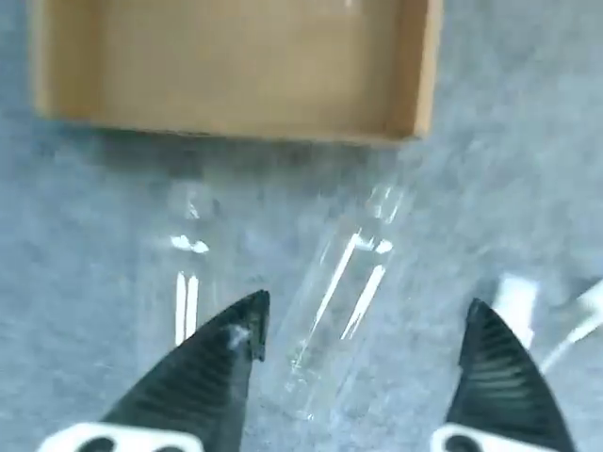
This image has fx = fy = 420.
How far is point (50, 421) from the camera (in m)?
0.239
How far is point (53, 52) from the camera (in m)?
0.171
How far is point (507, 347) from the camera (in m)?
0.098
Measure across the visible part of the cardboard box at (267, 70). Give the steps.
Real size ~ 16.1 cm
Opposite edges: (32, 70), (435, 70)
Size in pixels = 435 - 32 = 403 px
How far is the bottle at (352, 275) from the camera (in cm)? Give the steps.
Real size ~ 13.6 cm
Opposite edges: (283, 410), (397, 188)
Size in pixels = sqrt((397 - 283)**2 + (410 - 188)**2) = 250 px
Distance = focal length * real size / size in pixels = 420 * 13.6 / 250 = 22.8 cm
